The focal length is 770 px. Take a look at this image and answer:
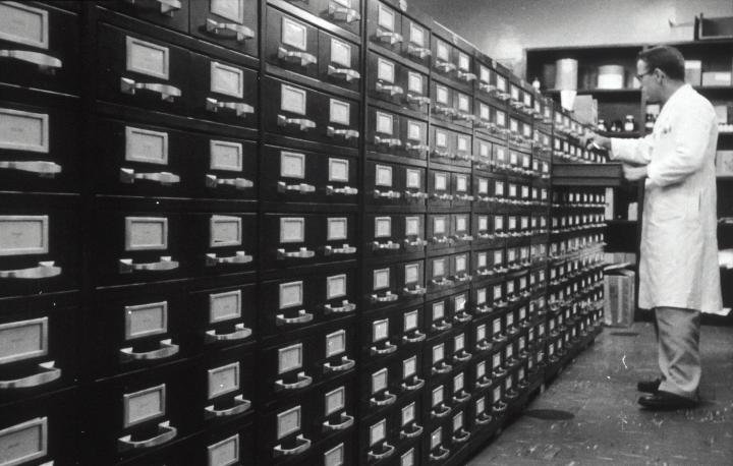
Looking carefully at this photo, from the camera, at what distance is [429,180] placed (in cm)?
266

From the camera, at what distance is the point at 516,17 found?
7340mm

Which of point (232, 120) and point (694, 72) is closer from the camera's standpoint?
point (232, 120)

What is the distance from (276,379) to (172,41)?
0.81m

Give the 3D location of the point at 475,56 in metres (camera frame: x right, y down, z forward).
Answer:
(0.44, -0.72, 3.10)

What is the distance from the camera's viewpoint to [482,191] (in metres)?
3.21

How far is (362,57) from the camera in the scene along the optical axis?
2139mm

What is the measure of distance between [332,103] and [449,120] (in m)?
0.93

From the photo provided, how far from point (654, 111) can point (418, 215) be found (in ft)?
16.5

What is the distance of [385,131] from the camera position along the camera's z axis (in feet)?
7.56

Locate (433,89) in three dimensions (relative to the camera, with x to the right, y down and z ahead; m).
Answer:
(0.23, -0.50, 2.66)

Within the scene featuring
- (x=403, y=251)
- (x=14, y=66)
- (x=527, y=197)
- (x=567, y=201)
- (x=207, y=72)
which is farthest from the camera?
(x=567, y=201)

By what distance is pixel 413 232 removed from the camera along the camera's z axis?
8.39 feet

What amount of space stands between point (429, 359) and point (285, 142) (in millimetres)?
1198

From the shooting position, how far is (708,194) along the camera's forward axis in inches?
150

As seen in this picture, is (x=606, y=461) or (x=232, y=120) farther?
(x=606, y=461)

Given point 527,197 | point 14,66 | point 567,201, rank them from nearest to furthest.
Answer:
point 14,66, point 527,197, point 567,201

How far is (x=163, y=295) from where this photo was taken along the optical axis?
1.41m

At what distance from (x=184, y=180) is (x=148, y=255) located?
170mm

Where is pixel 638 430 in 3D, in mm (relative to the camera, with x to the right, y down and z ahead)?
(1232, 896, 3463)

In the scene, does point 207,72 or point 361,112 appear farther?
point 361,112

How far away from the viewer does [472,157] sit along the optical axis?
309 centimetres

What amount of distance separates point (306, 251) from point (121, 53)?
742 millimetres
